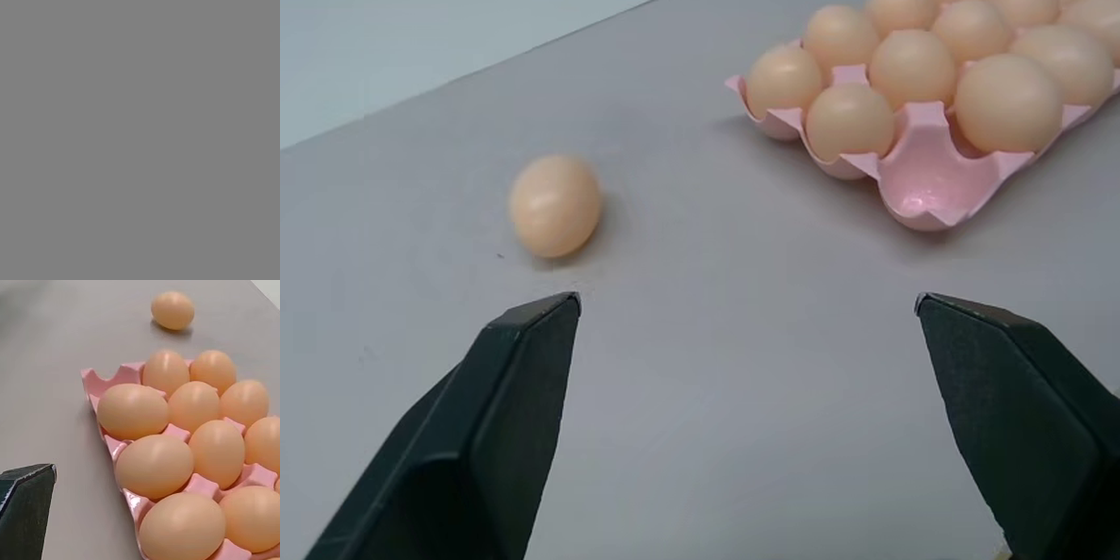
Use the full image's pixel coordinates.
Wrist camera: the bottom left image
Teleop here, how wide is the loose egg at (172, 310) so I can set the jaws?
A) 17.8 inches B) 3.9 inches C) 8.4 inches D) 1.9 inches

D) 1.9 inches

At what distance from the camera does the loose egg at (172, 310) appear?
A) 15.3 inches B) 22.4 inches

A) 15.3 inches

